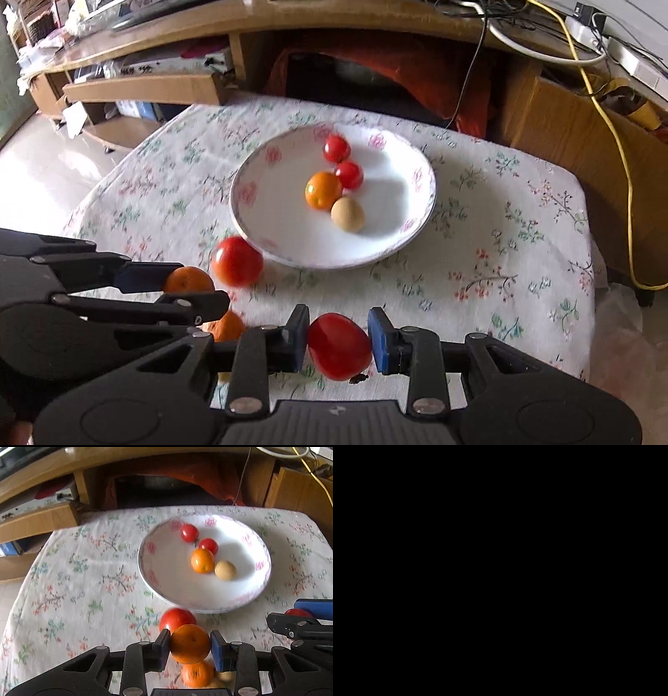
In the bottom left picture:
How wide is the tan round fruit near <225, 570>, for grasping purposes?
Options: 0.3 inches | 0.6 inches | 2.7 inches | 1.2 inches
1.2 inches
what is distance between the cardboard panel near <323, 499> and the tan round fruit near <225, 570>
Options: 37.6 inches | 22.3 inches | 13.2 inches
13.2 inches
Can you tell how far the tan round fruit near <225, 570> is from the camera?
Options: 9.9 inches | 15.8 inches
9.9 inches
how far is the white flowered plate near <166, 580> from the big red tomato near <178, 617> in real life
Options: 1.0 inches | 1.7 inches | 0.6 inches | 2.8 inches
2.8 inches
Pick the farther one: the big red tomato near <178, 617> or the cardboard panel near <323, 499>.
Options: the cardboard panel | the big red tomato
the cardboard panel
